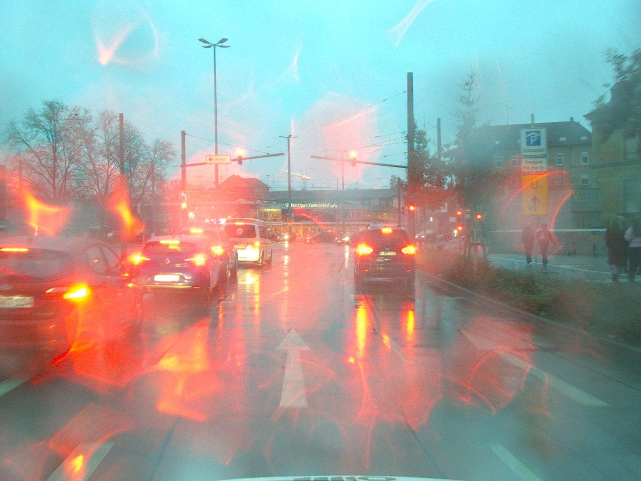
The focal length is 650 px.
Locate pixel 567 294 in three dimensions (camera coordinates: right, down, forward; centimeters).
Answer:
(540, 112, 1425)

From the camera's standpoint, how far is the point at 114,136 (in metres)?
37.5

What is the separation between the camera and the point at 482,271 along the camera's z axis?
14695mm

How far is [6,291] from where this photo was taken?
6.59 meters

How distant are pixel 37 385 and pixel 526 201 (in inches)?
437

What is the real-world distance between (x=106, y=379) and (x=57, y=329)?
721mm

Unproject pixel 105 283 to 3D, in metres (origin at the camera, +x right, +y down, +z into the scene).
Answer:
(-2.46, 0.47, 7.35)

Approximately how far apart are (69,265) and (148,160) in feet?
106

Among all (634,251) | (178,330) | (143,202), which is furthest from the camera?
(143,202)

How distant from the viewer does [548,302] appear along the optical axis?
1213 centimetres

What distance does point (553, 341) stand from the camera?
1423cm

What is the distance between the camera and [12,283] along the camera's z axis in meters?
6.63

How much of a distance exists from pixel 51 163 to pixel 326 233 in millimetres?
13131

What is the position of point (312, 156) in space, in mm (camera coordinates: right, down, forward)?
(-511, -4841, 39359)

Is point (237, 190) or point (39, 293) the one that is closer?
point (39, 293)

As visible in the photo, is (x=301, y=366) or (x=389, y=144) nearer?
(x=301, y=366)

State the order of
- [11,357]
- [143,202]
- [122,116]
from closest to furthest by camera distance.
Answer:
1. [11,357]
2. [122,116]
3. [143,202]

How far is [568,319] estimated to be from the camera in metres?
11.6

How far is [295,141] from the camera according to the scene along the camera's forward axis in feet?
129

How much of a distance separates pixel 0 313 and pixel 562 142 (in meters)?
11.9

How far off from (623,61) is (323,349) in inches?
215

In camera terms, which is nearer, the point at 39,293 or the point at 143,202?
the point at 39,293

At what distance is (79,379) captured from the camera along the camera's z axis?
6703mm
